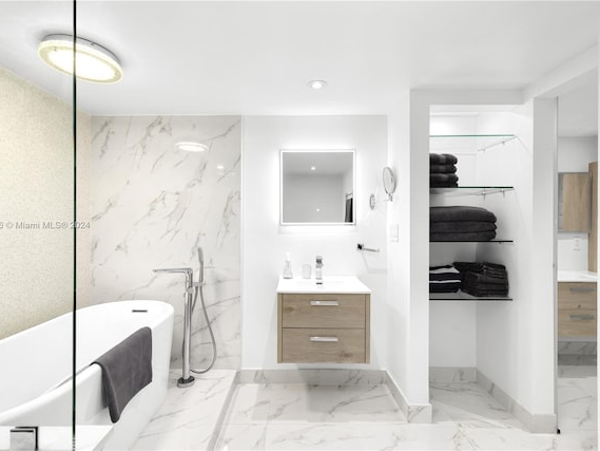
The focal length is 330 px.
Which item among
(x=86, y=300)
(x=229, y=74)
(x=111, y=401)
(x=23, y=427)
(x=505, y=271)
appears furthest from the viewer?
(x=505, y=271)

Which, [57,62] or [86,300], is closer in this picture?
[57,62]

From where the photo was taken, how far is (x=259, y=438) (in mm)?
1988

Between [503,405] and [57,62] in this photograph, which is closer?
[57,62]

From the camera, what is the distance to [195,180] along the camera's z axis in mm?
2596

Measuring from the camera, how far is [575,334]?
2.78 meters

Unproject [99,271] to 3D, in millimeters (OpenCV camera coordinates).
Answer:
(-744, 173, 1222)

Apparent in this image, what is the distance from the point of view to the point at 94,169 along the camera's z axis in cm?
206

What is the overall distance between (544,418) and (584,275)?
56.4 inches

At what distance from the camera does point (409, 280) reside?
84.3 inches

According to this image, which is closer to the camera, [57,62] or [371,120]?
[57,62]

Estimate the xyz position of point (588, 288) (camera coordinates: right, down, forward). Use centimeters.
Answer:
(232, 51, 274)

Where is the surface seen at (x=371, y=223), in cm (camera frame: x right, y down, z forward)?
(57, -2, 269)

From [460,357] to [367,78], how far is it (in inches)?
87.5

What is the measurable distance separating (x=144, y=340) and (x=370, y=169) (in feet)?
6.54

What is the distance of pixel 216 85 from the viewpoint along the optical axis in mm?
2045

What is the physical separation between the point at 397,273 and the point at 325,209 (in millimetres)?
731

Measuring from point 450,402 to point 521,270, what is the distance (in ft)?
3.46

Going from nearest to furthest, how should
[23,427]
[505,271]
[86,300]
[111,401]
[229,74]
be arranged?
[23,427]
[86,300]
[111,401]
[229,74]
[505,271]

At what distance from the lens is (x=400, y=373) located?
2.35 meters

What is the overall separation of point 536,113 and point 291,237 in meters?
1.80

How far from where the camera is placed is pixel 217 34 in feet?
4.87

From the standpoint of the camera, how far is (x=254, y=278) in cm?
267
